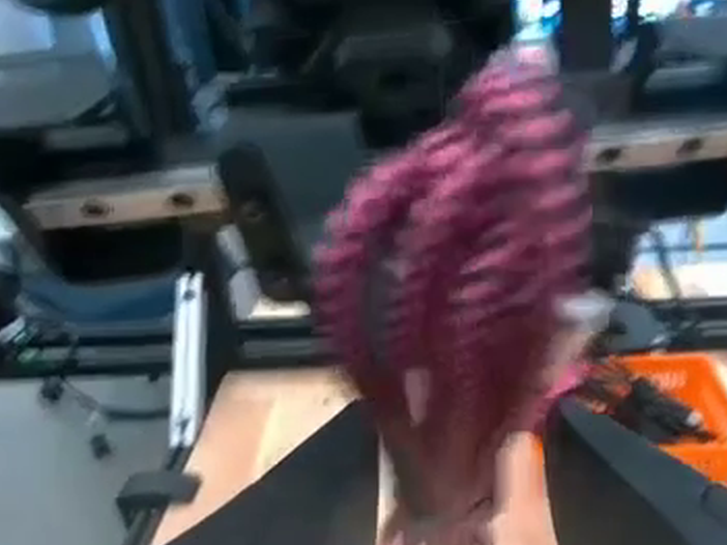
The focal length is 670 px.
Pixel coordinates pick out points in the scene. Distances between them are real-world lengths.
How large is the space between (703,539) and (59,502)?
6.688 ft

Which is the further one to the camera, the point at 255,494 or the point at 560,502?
the point at 560,502

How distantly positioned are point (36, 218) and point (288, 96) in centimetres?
6.6

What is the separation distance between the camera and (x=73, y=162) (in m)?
0.159

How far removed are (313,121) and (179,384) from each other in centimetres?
50.0

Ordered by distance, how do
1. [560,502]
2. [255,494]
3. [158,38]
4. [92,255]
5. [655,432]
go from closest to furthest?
[255,494]
[560,502]
[92,255]
[655,432]
[158,38]

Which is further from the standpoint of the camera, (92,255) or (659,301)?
(659,301)

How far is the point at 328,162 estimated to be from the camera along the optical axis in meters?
0.134

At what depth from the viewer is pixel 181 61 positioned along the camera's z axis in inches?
21.33

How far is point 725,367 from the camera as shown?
0.593 meters

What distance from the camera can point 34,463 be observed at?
6.488ft

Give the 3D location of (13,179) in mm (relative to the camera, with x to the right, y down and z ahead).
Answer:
(-77, -20, 154)

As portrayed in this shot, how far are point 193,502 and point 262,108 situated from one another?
43.4 centimetres

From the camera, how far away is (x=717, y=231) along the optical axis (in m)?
2.921

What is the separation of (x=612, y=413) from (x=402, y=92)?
0.405 meters

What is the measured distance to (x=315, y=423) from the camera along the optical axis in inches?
22.79

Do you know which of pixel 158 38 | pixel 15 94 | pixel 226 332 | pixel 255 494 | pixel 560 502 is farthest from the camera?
pixel 226 332

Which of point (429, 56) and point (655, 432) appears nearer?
point (429, 56)

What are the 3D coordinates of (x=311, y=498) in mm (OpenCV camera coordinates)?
(-5, 23, 69)

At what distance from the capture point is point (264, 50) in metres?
0.150

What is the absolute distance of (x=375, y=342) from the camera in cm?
8.4

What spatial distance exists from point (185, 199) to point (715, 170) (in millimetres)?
137

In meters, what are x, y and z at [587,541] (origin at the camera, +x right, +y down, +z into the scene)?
(0.029, 0.035, 0.084)
